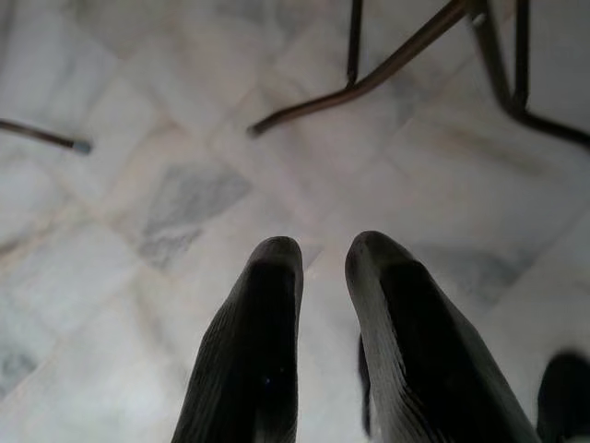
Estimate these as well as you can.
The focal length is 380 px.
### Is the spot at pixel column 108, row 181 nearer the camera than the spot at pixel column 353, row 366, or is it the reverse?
The spot at pixel column 353, row 366.

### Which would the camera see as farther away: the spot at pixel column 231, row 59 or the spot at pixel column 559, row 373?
The spot at pixel column 231, row 59.

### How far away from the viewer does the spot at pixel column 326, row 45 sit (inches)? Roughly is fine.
32 in.

